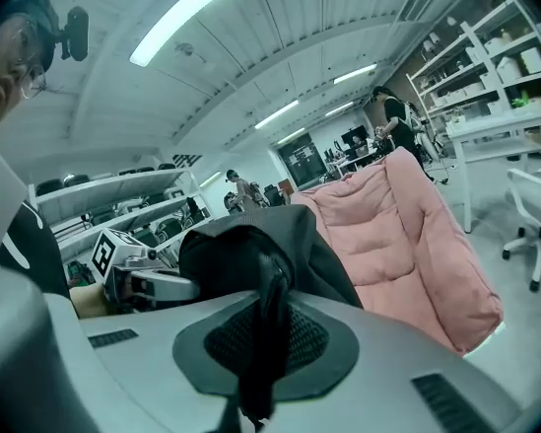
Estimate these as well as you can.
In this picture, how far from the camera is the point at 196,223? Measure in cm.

Maybe 200 cm.

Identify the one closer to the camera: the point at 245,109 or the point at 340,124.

I'd say the point at 245,109.

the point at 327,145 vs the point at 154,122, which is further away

The point at 327,145 is more distant.

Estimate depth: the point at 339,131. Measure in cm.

Its depth is about 513 cm.

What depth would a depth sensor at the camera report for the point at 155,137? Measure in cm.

It's about 228 cm away.

